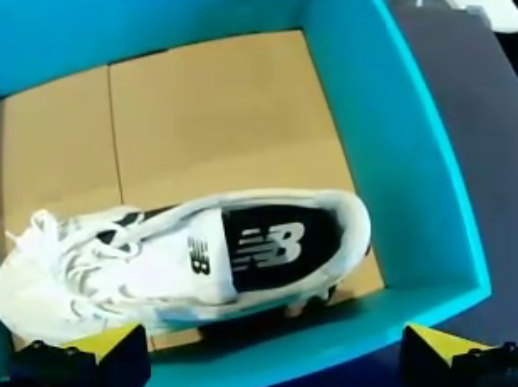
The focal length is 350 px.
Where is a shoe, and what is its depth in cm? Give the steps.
Location: (223, 257)
Endpoints: (176, 206), (188, 326)
Size in pixels = sqrt((188 - 176)^2 + (326 - 206)^2) = 121 px
Real size: about 6.9 cm
Depth = focal length * real size / size in pixels = 350 * 6.9 / 121 = 20.0 cm
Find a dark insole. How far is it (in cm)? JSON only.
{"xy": [279, 242], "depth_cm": 25.8}
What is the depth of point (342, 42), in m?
0.278
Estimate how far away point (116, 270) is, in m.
0.194
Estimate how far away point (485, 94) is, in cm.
38.9
